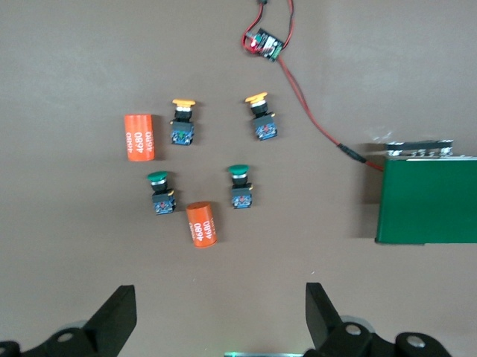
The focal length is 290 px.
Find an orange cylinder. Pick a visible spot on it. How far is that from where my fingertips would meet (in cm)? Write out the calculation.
Where the fingertips would meet: pixel (222, 290), depth ~ 16.4 cm
Orange cylinder: pixel (139, 139), depth ~ 50.2 cm
Ahead = object depth - fingertip depth = 50.2 - 16.4 = 33.8 cm
Right of the fingertips ~ -16.6 cm
Down from the fingertips ~ -13.6 cm
Distance = sqrt(ahead**2 + right**2 + down**2) = sqrt(33.8**2 + (-16.6)**2 + (-13.6)**2) = 40.0 cm
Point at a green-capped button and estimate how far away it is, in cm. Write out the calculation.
Pixel: (237, 169)
Opposite edges: (229, 169), (247, 169)
Size in pixels = 247 - 229 = 18 px
Actual size ~ 3.4 cm
Depth = focal length * actual size / size in pixels = 290 * 3.4 / 18 = 54.8 cm
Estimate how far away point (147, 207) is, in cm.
57.5
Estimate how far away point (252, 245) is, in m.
0.587
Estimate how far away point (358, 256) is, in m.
0.584
